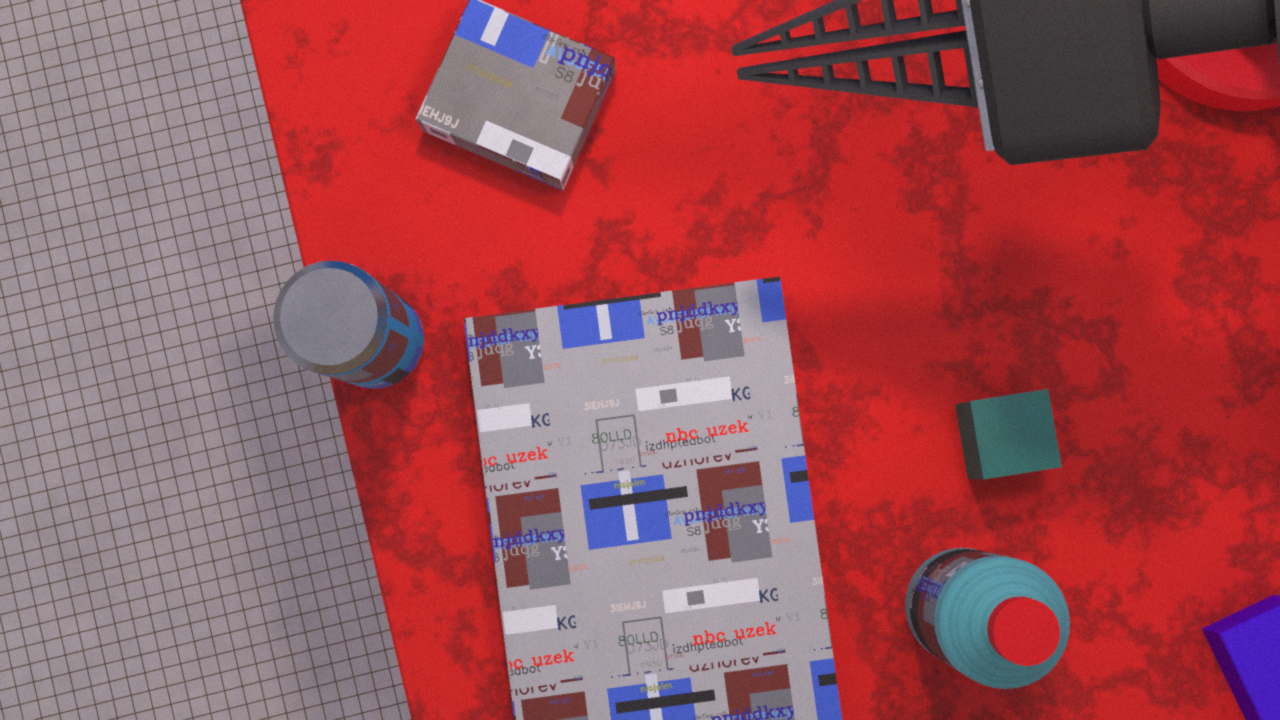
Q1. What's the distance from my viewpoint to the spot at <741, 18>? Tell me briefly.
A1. Close to 0.889 metres.

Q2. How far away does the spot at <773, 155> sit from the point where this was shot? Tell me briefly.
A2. About 0.883 metres.

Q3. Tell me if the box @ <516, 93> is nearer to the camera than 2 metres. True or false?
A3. true

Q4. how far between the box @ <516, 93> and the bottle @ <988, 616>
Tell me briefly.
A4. Somewhere around 0.362 metres.

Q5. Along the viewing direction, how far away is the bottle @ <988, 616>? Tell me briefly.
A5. Depth: 0.741 metres.

